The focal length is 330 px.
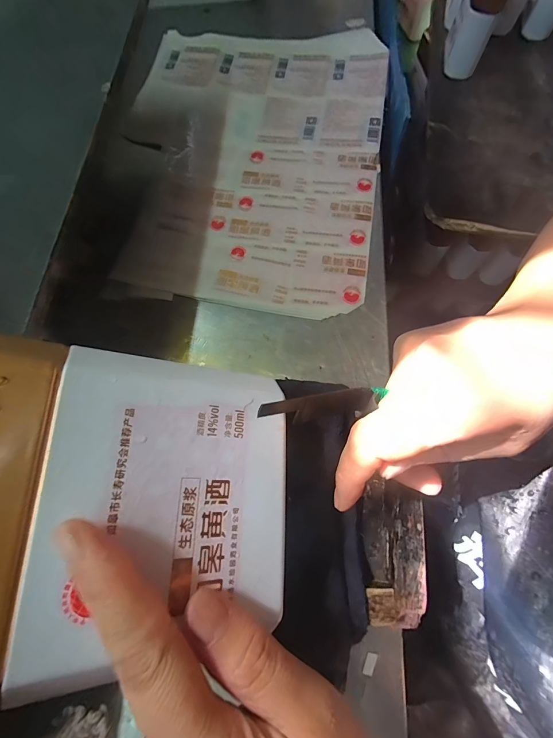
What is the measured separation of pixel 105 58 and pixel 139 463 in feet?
1.07

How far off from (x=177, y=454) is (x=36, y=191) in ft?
0.75

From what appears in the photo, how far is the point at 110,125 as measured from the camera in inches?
15.99

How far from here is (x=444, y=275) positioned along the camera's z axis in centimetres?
68.2

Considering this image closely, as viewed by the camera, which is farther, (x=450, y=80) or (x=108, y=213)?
(x=450, y=80)

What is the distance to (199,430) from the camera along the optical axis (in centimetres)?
13.3

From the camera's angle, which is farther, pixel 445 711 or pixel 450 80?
pixel 450 80

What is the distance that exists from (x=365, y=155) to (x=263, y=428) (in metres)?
0.36

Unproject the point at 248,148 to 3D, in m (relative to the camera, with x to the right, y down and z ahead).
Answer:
(-0.033, -0.256, 0.387)

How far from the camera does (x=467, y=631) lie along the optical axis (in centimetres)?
25.5

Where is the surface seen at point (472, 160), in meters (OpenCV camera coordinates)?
(0.325, -0.345, 0.552)

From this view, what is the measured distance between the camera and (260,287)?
33.4 centimetres

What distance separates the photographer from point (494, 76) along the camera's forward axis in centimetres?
60.7

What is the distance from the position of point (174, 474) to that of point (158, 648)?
50 mm

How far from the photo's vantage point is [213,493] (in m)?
0.13

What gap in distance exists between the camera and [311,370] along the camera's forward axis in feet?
1.01

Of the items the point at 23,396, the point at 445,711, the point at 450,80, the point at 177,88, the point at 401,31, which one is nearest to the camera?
the point at 23,396

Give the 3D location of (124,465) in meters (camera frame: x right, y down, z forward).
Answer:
(-0.053, 0.034, 0.117)

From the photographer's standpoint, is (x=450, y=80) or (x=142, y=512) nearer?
(x=142, y=512)

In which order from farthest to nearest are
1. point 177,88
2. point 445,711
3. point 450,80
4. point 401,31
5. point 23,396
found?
point 401,31, point 450,80, point 177,88, point 445,711, point 23,396

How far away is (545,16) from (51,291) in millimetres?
938

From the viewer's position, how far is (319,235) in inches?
13.68

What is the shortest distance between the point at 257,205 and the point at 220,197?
0.04m
